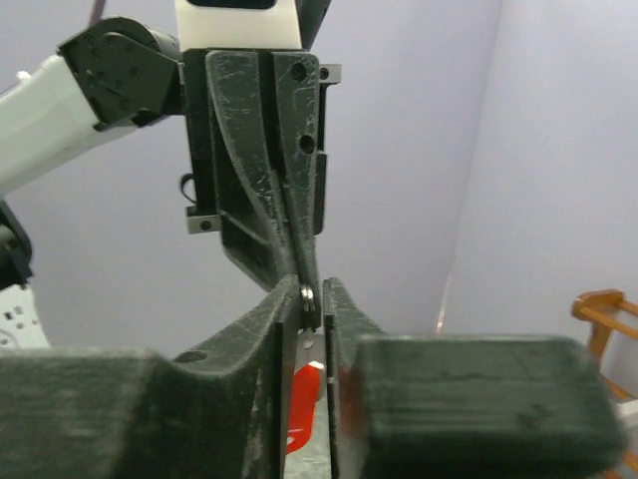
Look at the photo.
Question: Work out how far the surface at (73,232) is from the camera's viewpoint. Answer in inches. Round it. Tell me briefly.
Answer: The surface at (73,232) sits 24 inches from the camera.

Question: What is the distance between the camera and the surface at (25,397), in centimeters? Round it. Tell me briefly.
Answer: The z-distance from the camera to the surface at (25,397) is 3 centimeters.

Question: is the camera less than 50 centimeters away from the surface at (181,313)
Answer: no

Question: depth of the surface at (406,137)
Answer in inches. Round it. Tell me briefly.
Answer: The surface at (406,137) appears at a camera distance of 31 inches.

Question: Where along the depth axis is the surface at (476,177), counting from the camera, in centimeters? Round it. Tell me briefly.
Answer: Measured from the camera, the surface at (476,177) is 88 centimeters away.

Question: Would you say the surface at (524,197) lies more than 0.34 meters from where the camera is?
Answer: yes

